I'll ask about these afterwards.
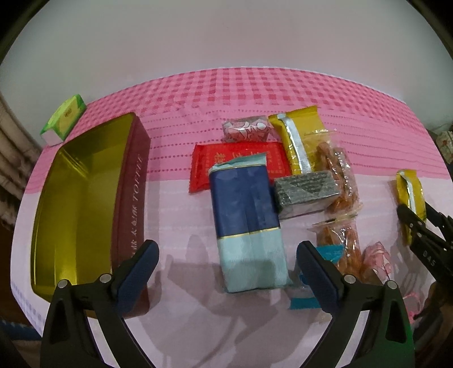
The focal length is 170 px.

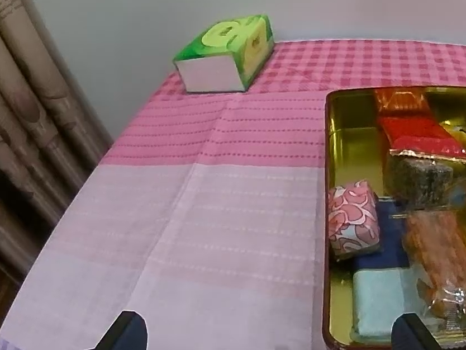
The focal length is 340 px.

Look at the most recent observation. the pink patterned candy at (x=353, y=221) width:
33 mm
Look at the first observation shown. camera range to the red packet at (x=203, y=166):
177 mm
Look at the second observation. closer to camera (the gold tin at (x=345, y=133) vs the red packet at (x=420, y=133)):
the red packet
